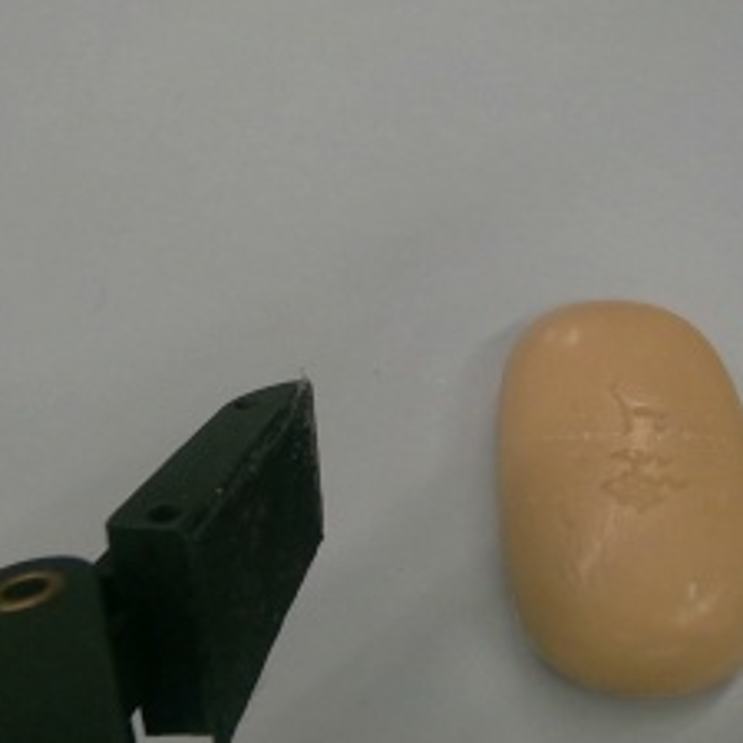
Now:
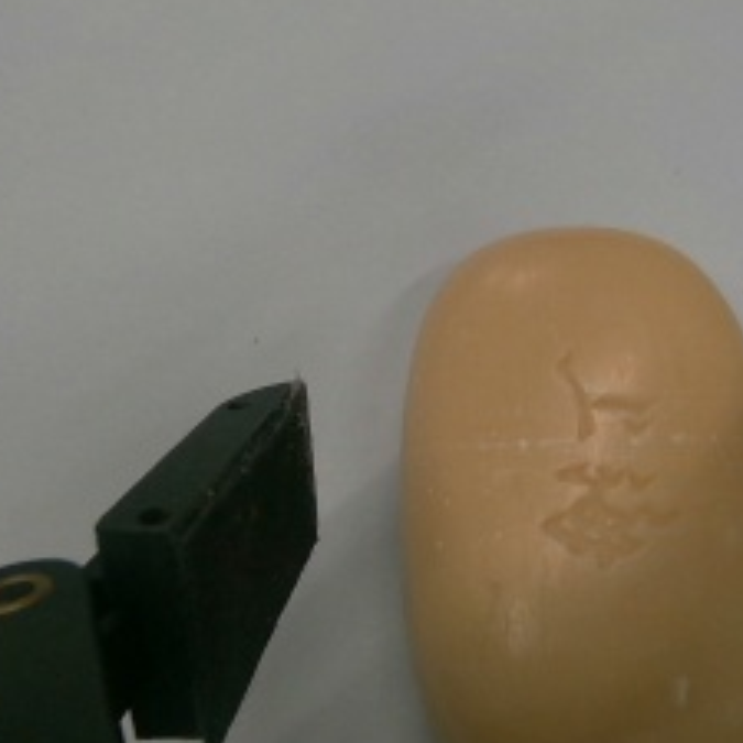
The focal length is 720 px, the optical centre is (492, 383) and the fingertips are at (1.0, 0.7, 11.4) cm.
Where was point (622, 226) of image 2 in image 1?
[643, 301]
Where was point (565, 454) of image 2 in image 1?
[614, 443]
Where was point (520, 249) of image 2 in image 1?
[576, 312]
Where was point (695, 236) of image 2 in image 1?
[696, 310]
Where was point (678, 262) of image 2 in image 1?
[685, 326]
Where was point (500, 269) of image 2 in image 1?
[562, 324]
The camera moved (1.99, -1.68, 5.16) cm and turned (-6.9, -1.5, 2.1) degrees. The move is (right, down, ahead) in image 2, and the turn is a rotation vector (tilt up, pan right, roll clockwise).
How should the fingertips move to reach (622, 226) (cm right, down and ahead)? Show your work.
Same point in image 1: (643, 301)
Lens distortion: small
Corrected for the turn = (643, 301) rotated by (6.9, 1.5, -2.1) degrees = (662, 205)
Parallax in x = 662 - 622 = 40 px
Pixels from centre = 662 - 492 = 170 px
Depth = (focal length * move right - pixels from centre * move ahead) / parallax = (720 * 1.99 - 170 * 5.16) / 40 = (1432.8 - 877.2) / 40 = 555.6 / 40 = 13.9 cm
Right of the camera = (x - centre x) * depth / focal length = (622 - 492) * 13.9 / 720 = 2.5 cm
Down from the camera = (y - centre y) * depth / focal length = (226 - 383) * 13.9 / 720 = -3.0 cm
Offset = (right, down, depth) - fingertips = (2.5, -3.0, 13.9) - (1.0, 0.7, 11.4) = (1.5, -3.7, 2.5) cm
Would closing now pinch that exact spot? no
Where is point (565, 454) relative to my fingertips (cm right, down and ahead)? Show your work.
Same point in image 1: (614, 443)
Lens distortion: small
Corrected for the turn = (614, 443) rotated by (6.9, 1.5, -2.1) degrees = (634, 351)
Parallax in y = 351 - 454 = -103 px
Pixels from centre = 351 - 383 = -32 px
Depth = (focal length * move down - pixels from centre * move ahead) / parallax = (720 * (-1.68) - (-32) * 5.16) / (-103) = (-1209.6 - (-165.12)) / (-103) = -1044.48 / (-103) = 10.1 cm
Right of the camera = (x - centre x) * depth / focal length = (565 - 492) * 10.1 / 720 = 1.0 cm
Down from the camera = (y - centre y) * depth / focal length = (454 - 383) * 10.1 / 720 = 1.0 cm
Offset = (right, down, depth) - fingertips = (1.0, 1.0, 10.1) - (1.0, 0.7, 11.4) = (0.0, 0.3, -1.3) cm
Would closing now pinch that exact spot? yes
